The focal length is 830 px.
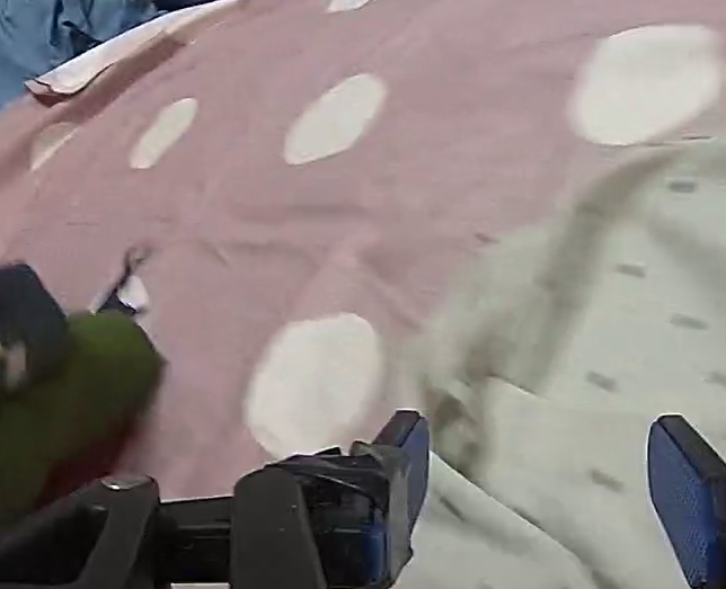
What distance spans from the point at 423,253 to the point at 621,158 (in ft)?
0.32

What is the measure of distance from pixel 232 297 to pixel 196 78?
28.9 cm

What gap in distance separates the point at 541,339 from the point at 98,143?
523 millimetres

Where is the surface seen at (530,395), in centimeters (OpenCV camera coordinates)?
(5.4, 3.4, 27.2)

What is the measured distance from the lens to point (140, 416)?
0.44m

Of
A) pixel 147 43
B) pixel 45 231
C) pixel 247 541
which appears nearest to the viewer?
pixel 247 541

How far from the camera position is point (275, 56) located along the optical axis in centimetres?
59.8

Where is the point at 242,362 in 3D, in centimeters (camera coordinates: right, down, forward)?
(-5.9, 3.3, 40.6)

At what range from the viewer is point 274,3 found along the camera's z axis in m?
0.67

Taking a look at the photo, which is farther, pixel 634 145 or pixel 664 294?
pixel 634 145

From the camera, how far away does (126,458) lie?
422 mm

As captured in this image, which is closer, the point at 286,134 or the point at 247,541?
the point at 247,541

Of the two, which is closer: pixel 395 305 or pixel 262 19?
pixel 395 305

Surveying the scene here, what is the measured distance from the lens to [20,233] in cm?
68.8

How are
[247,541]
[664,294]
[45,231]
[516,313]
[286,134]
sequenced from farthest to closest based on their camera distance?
[45,231], [286,134], [516,313], [664,294], [247,541]

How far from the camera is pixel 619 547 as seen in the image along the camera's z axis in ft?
0.72

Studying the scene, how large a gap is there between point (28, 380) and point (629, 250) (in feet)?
0.89

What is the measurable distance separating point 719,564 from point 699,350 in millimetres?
168

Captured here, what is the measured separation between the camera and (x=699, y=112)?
307mm

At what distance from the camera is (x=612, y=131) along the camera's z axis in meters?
0.33

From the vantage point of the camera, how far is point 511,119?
0.38 meters

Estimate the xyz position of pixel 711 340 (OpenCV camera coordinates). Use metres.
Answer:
(0.105, 0.015, 0.240)

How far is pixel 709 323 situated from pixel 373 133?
9.87 inches
